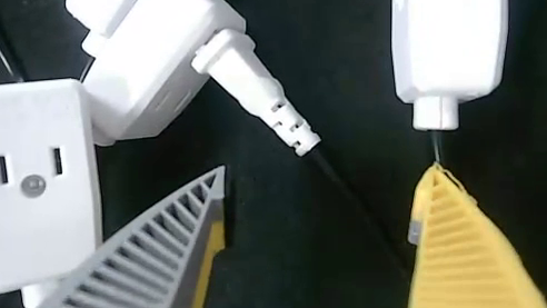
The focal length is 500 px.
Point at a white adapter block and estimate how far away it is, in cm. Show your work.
Pixel: (141, 81)
Endpoints: (113, 35), (194, 96)
Span in the image = √((194 − 113)² + (96 − 35)²) = 101 px
Physical span ≈ 3.0 cm
Distance from the camera = focal length × physical span ÷ span in the image = 500 × 3.0 ÷ 101 = 14.9 cm
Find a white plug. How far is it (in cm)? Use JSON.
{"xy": [26, 157], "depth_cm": 12.0}
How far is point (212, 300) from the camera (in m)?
0.148
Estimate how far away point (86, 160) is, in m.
0.125
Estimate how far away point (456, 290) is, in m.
0.086
